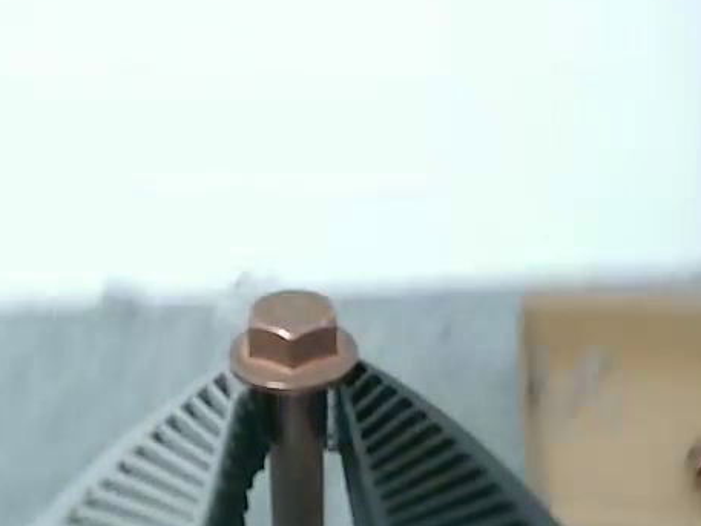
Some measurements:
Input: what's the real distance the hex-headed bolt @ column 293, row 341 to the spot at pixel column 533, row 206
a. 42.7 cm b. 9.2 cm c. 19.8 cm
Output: a.
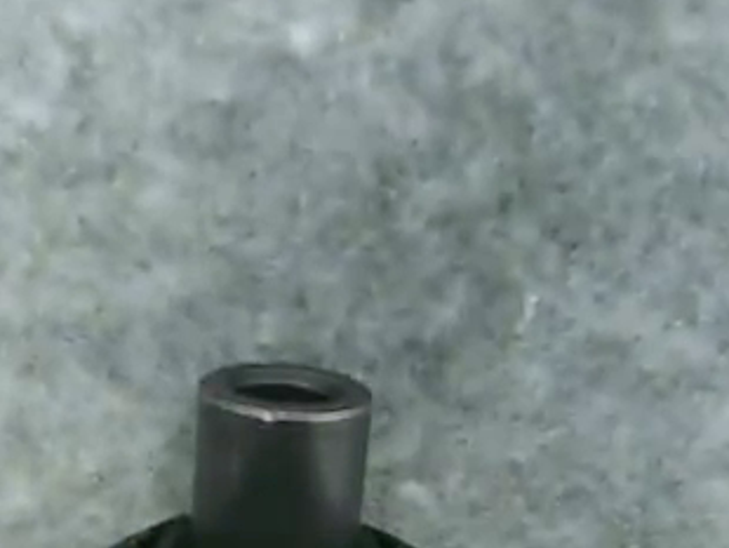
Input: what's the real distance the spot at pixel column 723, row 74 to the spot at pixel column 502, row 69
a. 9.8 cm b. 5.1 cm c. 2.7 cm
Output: c.
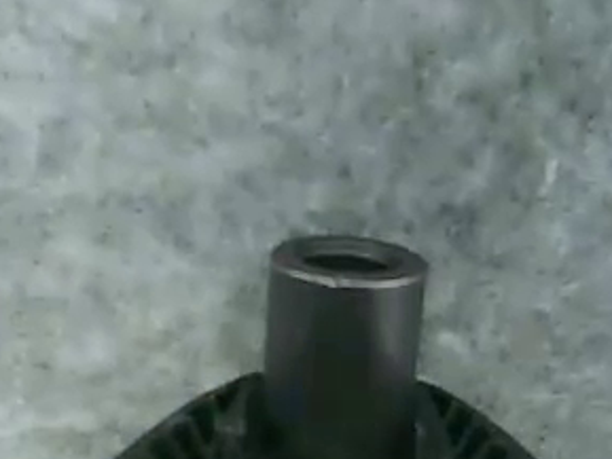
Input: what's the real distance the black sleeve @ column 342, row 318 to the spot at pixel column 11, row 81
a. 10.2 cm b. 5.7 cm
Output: b.
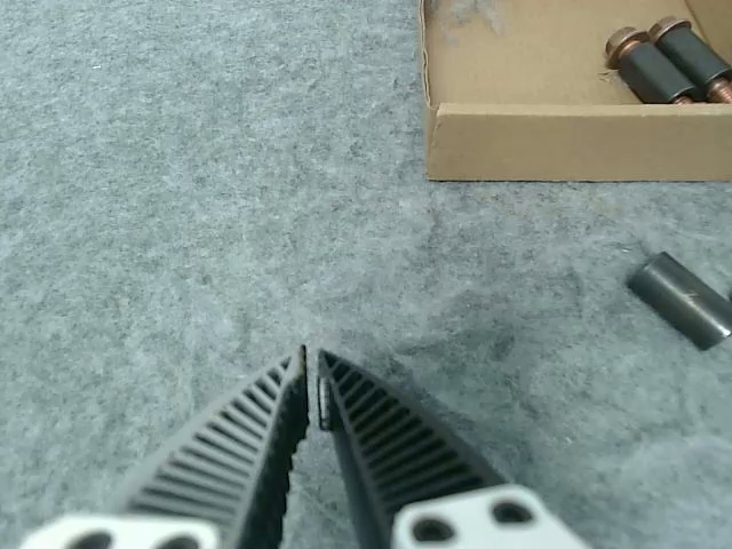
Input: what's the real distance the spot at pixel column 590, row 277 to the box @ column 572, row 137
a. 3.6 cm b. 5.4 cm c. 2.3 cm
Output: b.
